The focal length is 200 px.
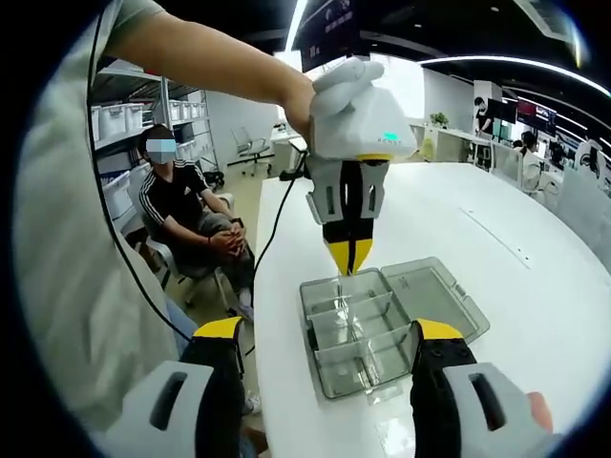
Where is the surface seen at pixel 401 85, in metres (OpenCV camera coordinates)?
(1.866, -3.423, 3.481)

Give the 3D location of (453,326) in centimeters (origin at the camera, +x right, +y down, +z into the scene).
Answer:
(18.8, 13.4, 21.7)

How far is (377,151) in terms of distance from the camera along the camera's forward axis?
11.6 cm

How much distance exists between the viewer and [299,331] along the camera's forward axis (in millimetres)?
257

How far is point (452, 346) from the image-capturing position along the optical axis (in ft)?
0.223

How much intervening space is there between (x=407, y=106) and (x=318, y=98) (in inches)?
200.96

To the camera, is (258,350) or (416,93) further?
(416,93)

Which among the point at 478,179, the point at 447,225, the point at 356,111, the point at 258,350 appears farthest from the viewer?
the point at 478,179

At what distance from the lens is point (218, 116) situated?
3.203 metres

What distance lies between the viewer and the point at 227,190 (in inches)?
112.63

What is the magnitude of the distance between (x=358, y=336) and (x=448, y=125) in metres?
4.977

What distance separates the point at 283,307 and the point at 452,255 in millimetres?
343

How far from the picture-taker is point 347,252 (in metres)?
0.206

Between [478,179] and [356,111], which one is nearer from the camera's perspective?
[356,111]

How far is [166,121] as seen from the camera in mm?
1395

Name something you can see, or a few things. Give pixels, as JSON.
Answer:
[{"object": "white counter", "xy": [535, 286]}, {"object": "clear fixture box", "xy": [368, 329]}]

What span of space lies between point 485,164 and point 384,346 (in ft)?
15.105

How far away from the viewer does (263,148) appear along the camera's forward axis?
3.460 metres
